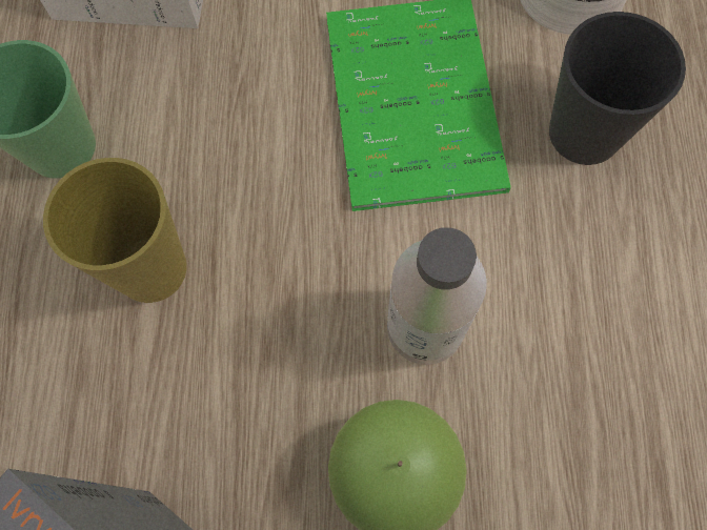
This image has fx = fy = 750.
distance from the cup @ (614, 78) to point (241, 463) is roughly 379 millimeters
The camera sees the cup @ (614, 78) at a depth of 544 millimeters.
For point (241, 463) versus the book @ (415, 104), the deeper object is the book @ (415, 104).
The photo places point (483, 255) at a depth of 539 millimeters.
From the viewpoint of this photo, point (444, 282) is 379 millimeters away.
